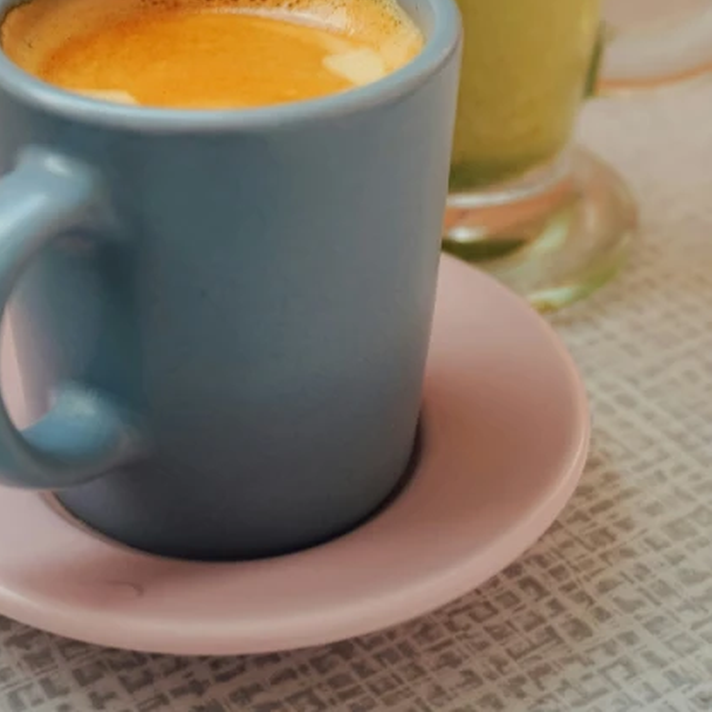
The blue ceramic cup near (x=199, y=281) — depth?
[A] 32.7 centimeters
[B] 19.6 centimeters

A

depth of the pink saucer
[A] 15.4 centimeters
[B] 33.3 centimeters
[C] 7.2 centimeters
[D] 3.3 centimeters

B

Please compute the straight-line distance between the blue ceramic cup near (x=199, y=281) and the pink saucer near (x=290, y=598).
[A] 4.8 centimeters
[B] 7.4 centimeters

A

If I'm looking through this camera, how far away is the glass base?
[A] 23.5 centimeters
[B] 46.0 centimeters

B

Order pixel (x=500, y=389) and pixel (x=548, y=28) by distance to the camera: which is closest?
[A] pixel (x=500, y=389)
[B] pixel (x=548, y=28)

A

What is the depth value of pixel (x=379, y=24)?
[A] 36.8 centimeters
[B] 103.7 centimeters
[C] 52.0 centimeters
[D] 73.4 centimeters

A

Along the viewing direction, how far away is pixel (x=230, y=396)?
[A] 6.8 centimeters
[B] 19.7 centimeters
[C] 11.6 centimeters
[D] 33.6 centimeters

D

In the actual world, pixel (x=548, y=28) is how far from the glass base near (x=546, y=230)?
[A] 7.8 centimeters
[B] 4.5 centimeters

B

